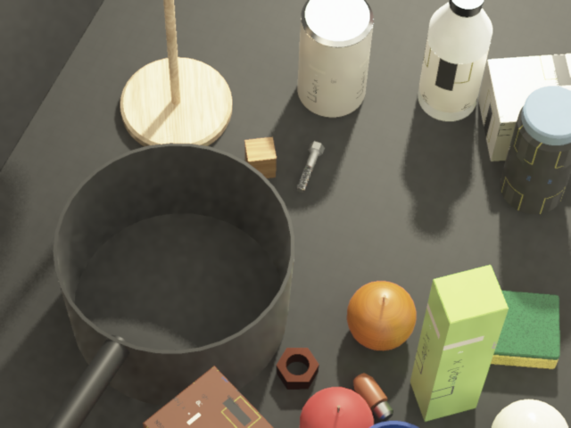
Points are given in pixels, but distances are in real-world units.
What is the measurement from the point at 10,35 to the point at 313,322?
48.7 cm

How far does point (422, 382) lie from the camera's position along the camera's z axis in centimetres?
128.5

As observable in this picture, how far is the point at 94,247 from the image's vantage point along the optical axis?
137.6cm

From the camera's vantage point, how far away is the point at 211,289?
4.490ft

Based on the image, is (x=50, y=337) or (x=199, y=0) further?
(x=199, y=0)

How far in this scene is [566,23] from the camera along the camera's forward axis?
153.2 cm

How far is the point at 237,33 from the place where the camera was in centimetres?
151.7

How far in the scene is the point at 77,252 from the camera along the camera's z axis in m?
1.341

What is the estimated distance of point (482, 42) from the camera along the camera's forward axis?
1375 millimetres

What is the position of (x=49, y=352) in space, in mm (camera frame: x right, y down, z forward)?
(-207, 122, 1339)

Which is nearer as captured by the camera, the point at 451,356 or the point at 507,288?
the point at 451,356

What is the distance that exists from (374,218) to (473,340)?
254 mm

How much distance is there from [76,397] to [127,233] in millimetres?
248

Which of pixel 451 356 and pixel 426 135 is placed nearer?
pixel 451 356

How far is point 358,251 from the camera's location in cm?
139.5

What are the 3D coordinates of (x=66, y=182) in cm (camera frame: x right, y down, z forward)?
(-20.5, -3.0, 142.6)

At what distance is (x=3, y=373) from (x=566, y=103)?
54.3 centimetres
